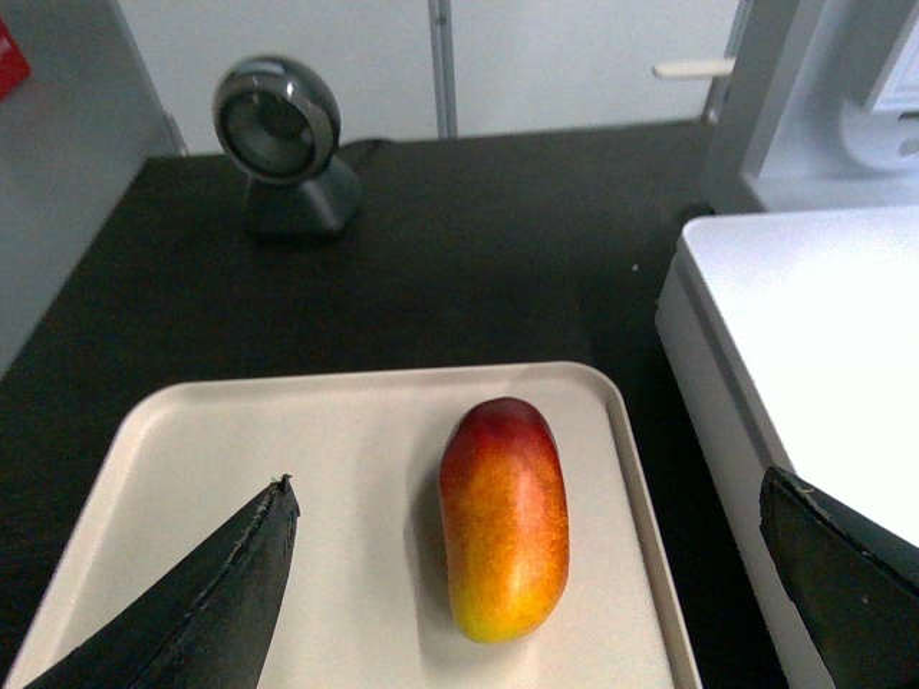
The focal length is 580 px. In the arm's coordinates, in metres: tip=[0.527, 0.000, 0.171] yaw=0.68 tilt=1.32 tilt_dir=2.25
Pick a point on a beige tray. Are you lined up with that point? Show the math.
Beige tray: pixel (358, 416)
Where the gripper would land if lowered straight down: below the image
Gap right in the image ≈ -0.082 m
Gap up in the image ≈ 0.171 m
Image right, in the arm's axes = (cos(yaw), sin(yaw)) = (cos(0.68), sin(0.68)) = (0.778, 0.629)
Image up, in the arm's axes = (-sin(yaw), cos(yaw)) = (-0.629, 0.778)
Move = gap right × image right + gap up × image up = -0.082 × (0.778, 0.629) + 0.171 × (-0.629, 0.778) = (-0.171, 0.081) m
Target = tip + move = (0.527, 0.000) + (-0.171, 0.081) = (0.356, 0.081) m
Distance to move = √((-0.171)² + 0.081²) = 0.189 m
Lined up (within 0.02 m)? 0.189 ≥ 0.02, so no
